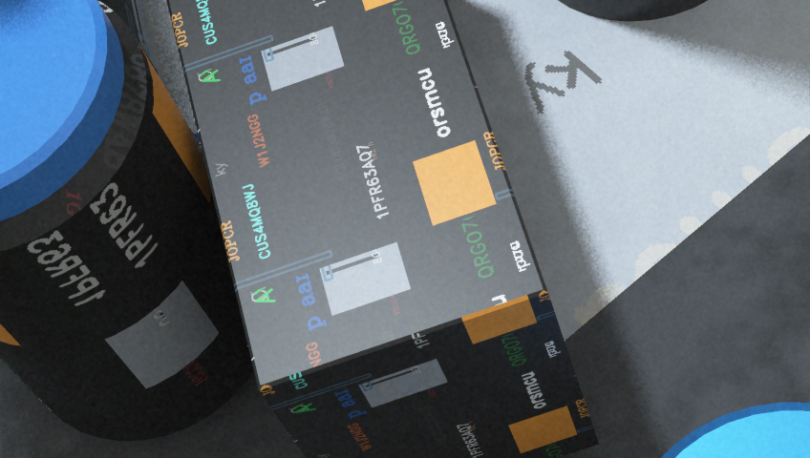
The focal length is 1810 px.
Question: Where along the depth axis is point (x=508, y=443), counting from the camera? Reply in plain English.
Answer: 470 millimeters or so.

Question: Farther one, point (x=439, y=190) or point (x=517, y=175)? Reply in plain English.
Answer: Point (x=517, y=175) sits farther back.

Question: Identify whichever of point (x=181, y=404) and point (x=380, y=336) lies farther from the camera. Reply in plain English.
Answer: The more distant is point (x=181, y=404).

Question: Tell me how far into the scene point (x=574, y=162) sits, measured from the camera. Reply in plain English.
Answer: Looks like 531 millimeters.

Question: depth from camera for point (x=184, y=105)
Reply in plain English.
Answer: It's 573 millimeters away.

Question: From point (x=181, y=404), how far is point (x=380, y=336)? Reply in plain English.
Answer: Just about 105 millimeters.

